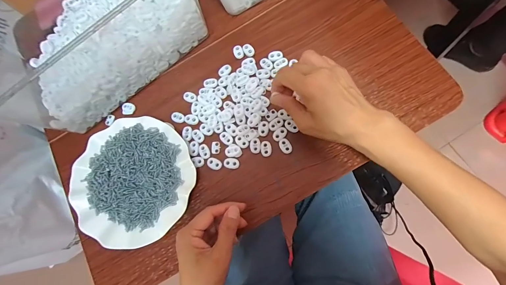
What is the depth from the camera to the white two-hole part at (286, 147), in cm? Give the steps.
Opposite edges: (281, 139), (290, 153)
Actual size across the view ≈ 2.4 cm
Apparent size = √((290 - 281)² + (153 - 139)²) = 17 px
Focal length ≈ 260 px
Depth = focal length × actual size / apparent size = 260 × 2.4 / 17 = 36.7 cm
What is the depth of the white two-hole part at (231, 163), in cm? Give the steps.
Opposite edges: (223, 163), (239, 163)
Actual size across the view ≈ 2.4 cm
Apparent size = 239 - 223 = 16 px
Depth = focal length × actual size / apparent size = 260 × 2.4 / 16 = 39.0 cm
